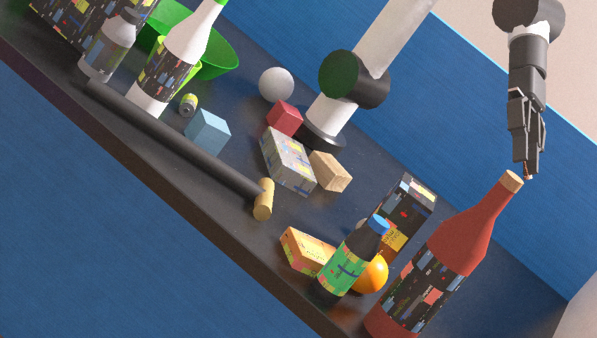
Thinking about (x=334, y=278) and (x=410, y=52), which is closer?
(x=334, y=278)

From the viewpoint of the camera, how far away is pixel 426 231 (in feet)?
7.763

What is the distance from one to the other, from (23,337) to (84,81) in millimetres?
1206

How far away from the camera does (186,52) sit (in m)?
1.904

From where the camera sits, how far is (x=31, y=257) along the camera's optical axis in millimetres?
2933

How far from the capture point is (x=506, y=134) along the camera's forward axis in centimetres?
255.1

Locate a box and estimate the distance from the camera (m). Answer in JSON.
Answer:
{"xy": [305, 251], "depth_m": 1.849}

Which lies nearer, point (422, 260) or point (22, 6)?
point (422, 260)

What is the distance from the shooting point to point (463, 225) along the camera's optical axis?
176.6cm

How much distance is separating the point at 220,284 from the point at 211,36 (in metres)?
0.635

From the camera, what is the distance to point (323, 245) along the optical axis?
1.912 meters

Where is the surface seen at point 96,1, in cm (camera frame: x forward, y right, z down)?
(199.5, -31.3, -26.1)

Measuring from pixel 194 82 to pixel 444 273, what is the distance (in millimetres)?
669

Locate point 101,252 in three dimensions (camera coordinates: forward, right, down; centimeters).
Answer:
(287.4, -44.0, 18.7)

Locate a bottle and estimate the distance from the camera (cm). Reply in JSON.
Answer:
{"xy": [350, 260], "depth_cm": 179.9}

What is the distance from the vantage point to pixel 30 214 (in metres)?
2.917

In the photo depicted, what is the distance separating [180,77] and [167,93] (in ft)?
0.103

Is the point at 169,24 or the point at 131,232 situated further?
the point at 131,232

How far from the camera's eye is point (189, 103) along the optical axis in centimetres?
205.6
